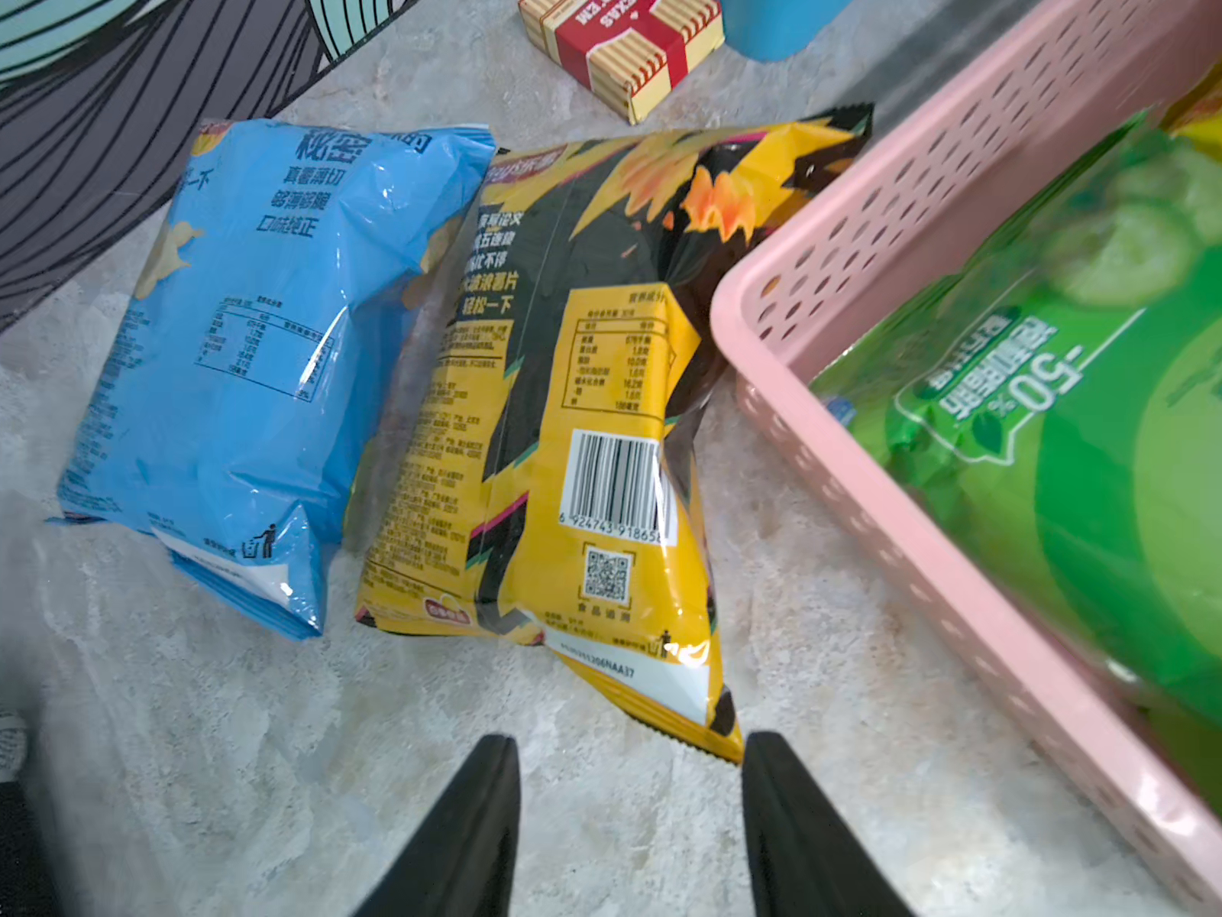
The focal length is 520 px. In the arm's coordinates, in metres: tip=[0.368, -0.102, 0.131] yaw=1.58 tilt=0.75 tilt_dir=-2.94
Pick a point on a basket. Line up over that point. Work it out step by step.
Basket: pixel (1088, 62)
Spot straight below the gripper: (665, 703)
Error right in the image ≈ 0.175 m
Error up in the image ≈ 0.227 m
Image right, in the arm's axes = (cos(yaw), sin(yaw)) = (cos(1.58), sin(1.58)) = (-0.009, 1.000)
Image up, in the arm's axes = (-sin(yaw), cos(yaw)) = (-1.000, -0.009)
Move = error right × image right + error up × image up = 0.175 × (-0.009, 1.000) + 0.227 × (-1.000, -0.009) = (-0.229, 0.173) m
Target = tip + move = (0.368, -0.102) + (-0.229, 0.173) = (0.139, 0.071) m
Distance to move = √((-0.229)² + 0.173²) = 0.287 m
Lined up already (within 0.02 m)? 0.287 ≥ 0.02, so no
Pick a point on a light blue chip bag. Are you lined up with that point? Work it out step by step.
Light blue chip bag: pixel (243, 383)
Spot straight below the gripper: (665, 703)
Error right in the image ≈ -0.151 m
Error up in the image ≈ 0.099 m
Image right, in the arm's axes = (cos(yaw), sin(yaw)) = (cos(1.58), sin(1.58)) = (-0.009, 1.000)
Image up, in the arm's axes = (-sin(yaw), cos(yaw)) = (-1.000, -0.009)
Move = error right × image right + error up × image up = -0.151 × (-0.009, 1.000) + 0.099 × (-1.000, -0.009) = (-0.098, -0.152) m
Target = tip + move = (0.368, -0.102) + (-0.098, -0.152) = (0.270, -0.254) m
Distance to move = √((-0.098)² + (-0.152)²) = 0.181 m
Lined up (within 0.02 m)? 0.181 ≥ 0.02, so no
